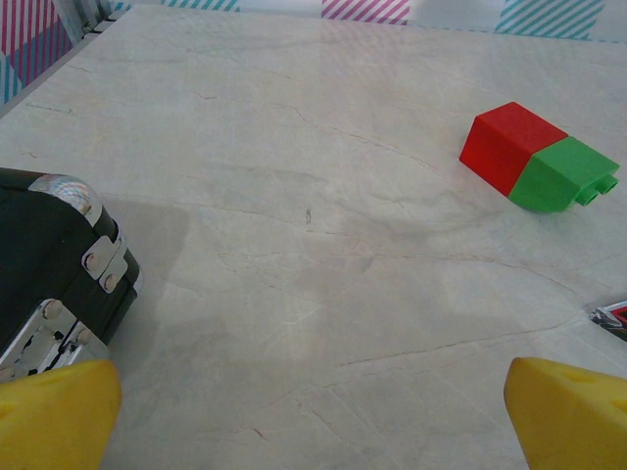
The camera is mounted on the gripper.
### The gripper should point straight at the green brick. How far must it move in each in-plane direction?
Shift 12.6cm right and 1.8cm up.

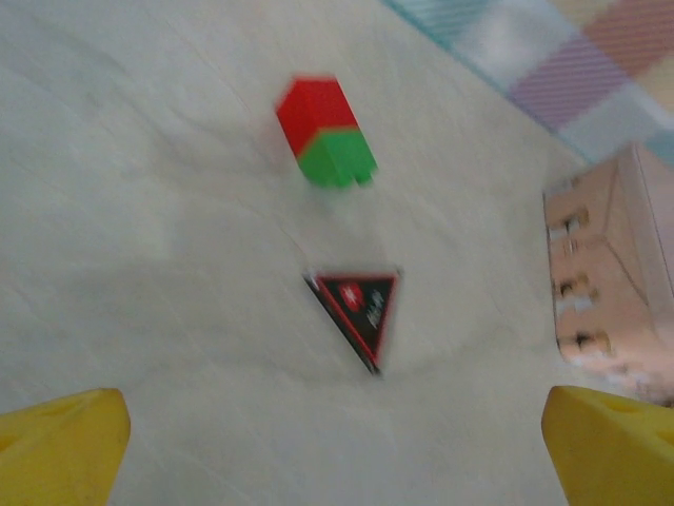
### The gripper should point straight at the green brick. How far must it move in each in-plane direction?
Shift 0.4cm right and 1.8cm up.

